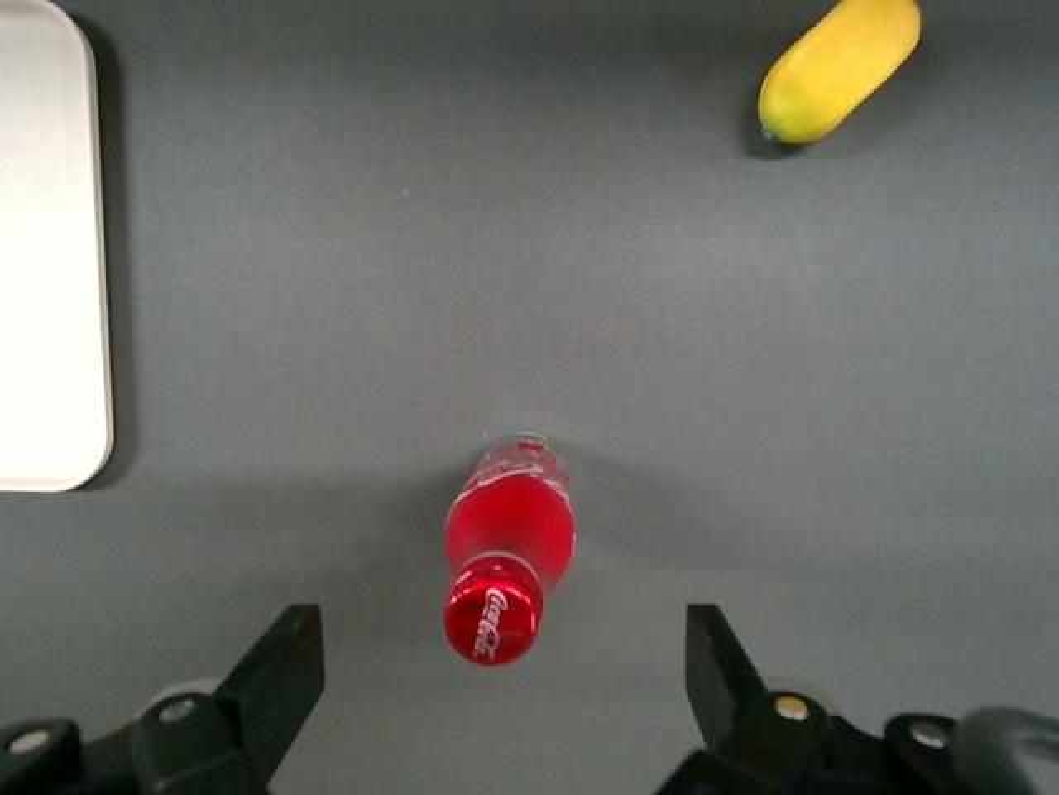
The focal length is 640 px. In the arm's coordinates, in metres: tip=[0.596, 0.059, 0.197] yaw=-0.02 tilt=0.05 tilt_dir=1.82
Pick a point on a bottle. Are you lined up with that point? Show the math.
Bottle: pixel (503, 549)
Where the gripper would land: (503, 588)
Offset right in the image ≈ -0.001 m
Offset up in the image ≈ 0.004 m
Image right, in the arm's axes = (cos(yaw), sin(yaw)) = (cos(-0.02), sin(-0.02)) = (1.000, -0.020)
Image up, in the arm's axes = (-sin(yaw), cos(yaw)) = (0.020, 1.000)
Move = offset right × image right + offset up × image up = -0.001 × (1.000, -0.020) + 0.004 × (0.020, 1.000) = (-0.001, 0.004) m
Goal = tip + move = (0.596, 0.059) + (-0.001, 0.004) = (0.595, 0.063) m
Distance to move = √((-0.001)² + 0.004²) = 0.004 m
Lined up (within 0.02 m)? 0.004 < 0.02, so yes
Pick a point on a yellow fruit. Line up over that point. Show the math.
Yellow fruit: pixel (839, 68)
Where the gripper would land: (503, 588)
Offset right in the image ≈ 0.151 m
Offset up in the image ≈ 0.190 m
Image right, in the arm's axes = (cos(yaw), sin(yaw)) = (cos(-0.02), sin(-0.02)) = (1.000, -0.020)
Image up, in the arm's axes = (-sin(yaw), cos(yaw)) = (0.020, 1.000)
Move = offset right × image right + offset up × image up = 0.151 × (1.000, -0.020) + 0.190 × (0.020, 1.000) = (0.155, 0.187) m
Goal = tip + move = (0.596, 0.059) + (0.155, 0.187) = (0.751, 0.246) m
Distance to move = √(0.155² + 0.187²) = 0.243 m
Lined up to begin with (within 0.02 m)? 0.243 ≥ 0.02, so no
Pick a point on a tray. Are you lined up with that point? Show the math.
Tray: pixel (52, 249)
Where the gripper would land: (503, 588)
Offset right in the image ≈ -0.262 m
Offset up in the image ≈ 0.126 m
Image right, in the arm's axes = (cos(yaw), sin(yaw)) = (cos(-0.02), sin(-0.02)) = (1.000, -0.020)
Image up, in the arm's axes = (-sin(yaw), cos(yaw)) = (0.020, 1.000)
Move = offset right × image right + offset up × image up = -0.262 × (1.000, -0.020) + 0.126 × (0.020, 1.000) = (-0.259, 0.131) m
Goal = tip + move = (0.596, 0.059) + (-0.259, 0.131) = (0.337, 0.190) m
Distance to move = √((-0.259)² + 0.131²) = 0.290 m
Lined up (within 0.02 m)? 0.290 ≥ 0.02, so no
